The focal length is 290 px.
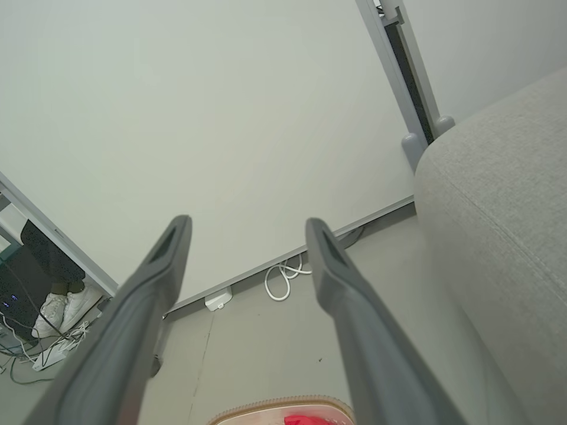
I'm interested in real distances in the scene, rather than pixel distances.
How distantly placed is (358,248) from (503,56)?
1.821 feet

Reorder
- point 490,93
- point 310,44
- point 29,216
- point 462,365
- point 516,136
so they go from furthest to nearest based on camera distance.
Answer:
point 29,216
point 490,93
point 310,44
point 462,365
point 516,136

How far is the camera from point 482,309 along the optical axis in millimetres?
346

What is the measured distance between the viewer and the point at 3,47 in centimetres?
55.8

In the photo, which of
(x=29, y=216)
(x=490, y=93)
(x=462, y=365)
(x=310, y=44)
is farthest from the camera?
(x=29, y=216)

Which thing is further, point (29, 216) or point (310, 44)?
point (29, 216)

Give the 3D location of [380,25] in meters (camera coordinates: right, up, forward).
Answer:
(0.196, 0.383, 0.605)

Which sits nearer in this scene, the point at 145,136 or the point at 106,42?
the point at 106,42

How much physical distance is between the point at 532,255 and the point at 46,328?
181.0 centimetres

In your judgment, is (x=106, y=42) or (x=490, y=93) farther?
(x=490, y=93)

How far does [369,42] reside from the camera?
2.029 feet

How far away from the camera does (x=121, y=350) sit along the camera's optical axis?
0.190 feet

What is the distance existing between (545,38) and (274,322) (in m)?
0.901

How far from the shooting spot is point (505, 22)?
2.001 ft

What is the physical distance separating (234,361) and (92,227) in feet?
1.859

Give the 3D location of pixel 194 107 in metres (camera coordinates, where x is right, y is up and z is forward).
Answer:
(-0.210, 0.245, 0.655)

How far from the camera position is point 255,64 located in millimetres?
620

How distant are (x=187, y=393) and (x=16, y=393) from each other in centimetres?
116.8

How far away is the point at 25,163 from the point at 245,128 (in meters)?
0.608

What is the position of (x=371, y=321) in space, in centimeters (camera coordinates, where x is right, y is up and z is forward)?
(2.0, -2.5, 6.8)

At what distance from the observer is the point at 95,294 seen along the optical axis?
5.176ft

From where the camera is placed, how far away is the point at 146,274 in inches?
3.04

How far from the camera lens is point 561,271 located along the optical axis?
0.762 ft
